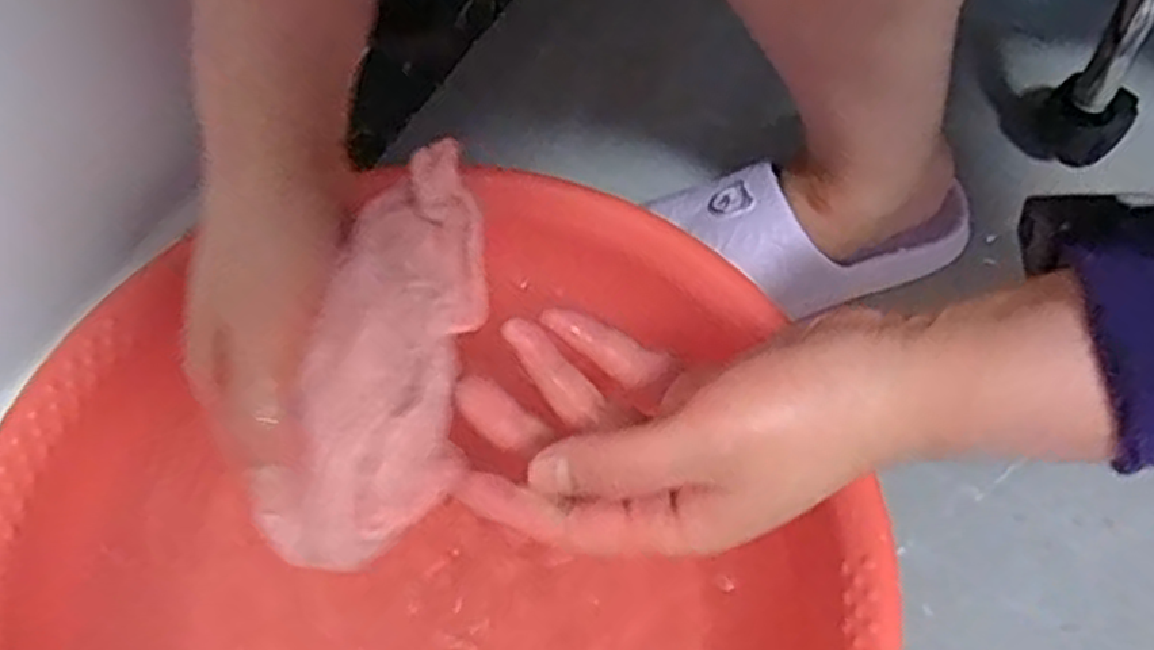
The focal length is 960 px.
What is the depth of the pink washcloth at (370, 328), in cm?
31.5
